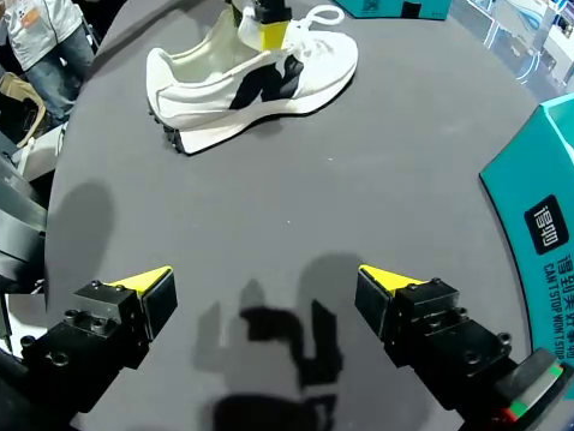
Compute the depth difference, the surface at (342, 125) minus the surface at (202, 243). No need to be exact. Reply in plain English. Subtracting the depth of the surface at (202, 243) from that of the surface at (342, 125) gives 5 centimetres.
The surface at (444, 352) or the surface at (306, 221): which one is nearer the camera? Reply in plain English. In the depth comparison of the surface at (444, 352) and the surface at (306, 221), the closer one is the surface at (444, 352).
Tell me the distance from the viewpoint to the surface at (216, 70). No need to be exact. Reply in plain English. The camera's distance to the surface at (216, 70) comes out to 27 centimetres.
